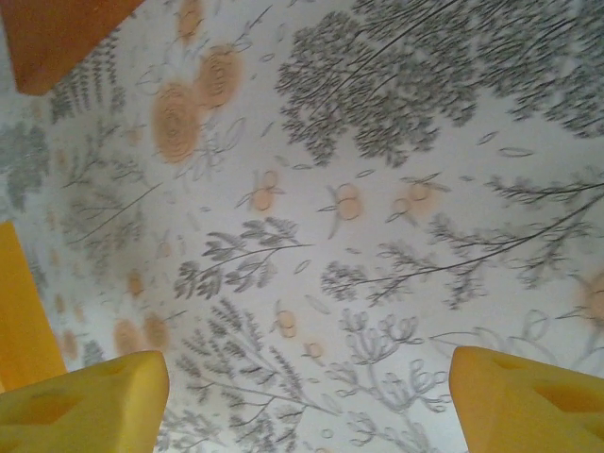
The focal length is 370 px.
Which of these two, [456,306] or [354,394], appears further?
[354,394]

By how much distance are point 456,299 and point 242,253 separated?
0.352ft

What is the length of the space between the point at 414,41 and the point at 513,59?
0.034 metres

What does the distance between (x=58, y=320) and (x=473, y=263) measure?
37.3cm

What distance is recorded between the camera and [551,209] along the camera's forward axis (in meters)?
0.114

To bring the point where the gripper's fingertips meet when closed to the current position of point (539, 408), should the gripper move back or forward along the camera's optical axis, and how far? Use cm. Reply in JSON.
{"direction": "back", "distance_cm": 3.2}

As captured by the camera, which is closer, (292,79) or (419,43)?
(419,43)

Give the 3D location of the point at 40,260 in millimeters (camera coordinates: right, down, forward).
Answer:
(-258, 33, 356)

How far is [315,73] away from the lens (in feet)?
0.510

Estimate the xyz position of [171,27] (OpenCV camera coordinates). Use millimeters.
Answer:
(-75, -111, 204)

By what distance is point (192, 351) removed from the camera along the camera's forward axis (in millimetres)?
230

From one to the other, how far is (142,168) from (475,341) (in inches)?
8.30

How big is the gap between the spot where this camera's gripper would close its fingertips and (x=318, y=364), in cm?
8.7

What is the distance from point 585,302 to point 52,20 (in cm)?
33.5

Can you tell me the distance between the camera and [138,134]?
235mm

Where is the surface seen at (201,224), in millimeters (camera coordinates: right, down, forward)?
(-59, -1, 210)

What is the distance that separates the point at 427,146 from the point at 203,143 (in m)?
0.121

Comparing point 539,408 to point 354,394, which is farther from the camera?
point 354,394

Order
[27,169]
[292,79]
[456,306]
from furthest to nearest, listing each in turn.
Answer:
[27,169]
[292,79]
[456,306]

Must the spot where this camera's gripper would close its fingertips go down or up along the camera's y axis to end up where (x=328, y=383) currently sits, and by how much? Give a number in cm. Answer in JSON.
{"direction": "down", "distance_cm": 3.8}

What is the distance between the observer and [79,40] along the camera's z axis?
0.790 feet

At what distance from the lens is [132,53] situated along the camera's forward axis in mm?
228

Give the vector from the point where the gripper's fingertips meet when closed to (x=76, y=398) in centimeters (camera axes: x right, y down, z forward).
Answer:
(-4.5, -0.2, -2.3)

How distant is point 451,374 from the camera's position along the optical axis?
0.094 metres

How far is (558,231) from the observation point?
113 millimetres

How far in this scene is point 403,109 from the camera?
136 mm

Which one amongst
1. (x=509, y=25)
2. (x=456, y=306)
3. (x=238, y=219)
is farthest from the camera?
(x=238, y=219)
